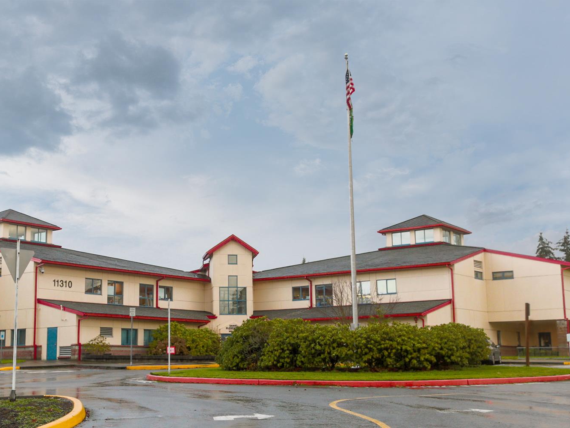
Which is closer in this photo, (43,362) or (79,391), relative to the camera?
(79,391)

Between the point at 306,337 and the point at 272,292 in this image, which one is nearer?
the point at 306,337

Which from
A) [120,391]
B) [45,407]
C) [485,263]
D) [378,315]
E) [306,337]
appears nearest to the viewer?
[45,407]

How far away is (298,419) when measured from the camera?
11641mm

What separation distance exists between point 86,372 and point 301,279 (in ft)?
78.5

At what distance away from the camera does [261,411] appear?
42.3 ft

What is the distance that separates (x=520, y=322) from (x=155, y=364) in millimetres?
25989

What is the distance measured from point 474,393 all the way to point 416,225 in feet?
125

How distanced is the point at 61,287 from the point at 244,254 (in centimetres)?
1403

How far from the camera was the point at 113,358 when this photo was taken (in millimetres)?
42340

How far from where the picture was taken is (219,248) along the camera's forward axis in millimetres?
51905

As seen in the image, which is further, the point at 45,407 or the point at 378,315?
the point at 378,315

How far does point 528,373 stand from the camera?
76.3ft

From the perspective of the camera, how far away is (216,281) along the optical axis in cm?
5181

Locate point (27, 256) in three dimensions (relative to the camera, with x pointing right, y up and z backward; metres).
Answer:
(-5.26, -0.87, -14.01)

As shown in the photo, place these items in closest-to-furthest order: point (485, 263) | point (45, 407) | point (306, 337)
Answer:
1. point (45, 407)
2. point (306, 337)
3. point (485, 263)

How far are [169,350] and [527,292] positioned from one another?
100 feet

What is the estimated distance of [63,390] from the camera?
19.0 metres

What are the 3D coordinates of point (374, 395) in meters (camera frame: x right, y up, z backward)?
(2.14, -4.34, -16.42)

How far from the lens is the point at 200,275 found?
5469 centimetres

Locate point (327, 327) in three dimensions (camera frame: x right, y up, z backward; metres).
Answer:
(1.56, -4.18, -25.31)

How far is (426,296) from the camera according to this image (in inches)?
1826

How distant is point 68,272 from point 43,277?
1.88 metres
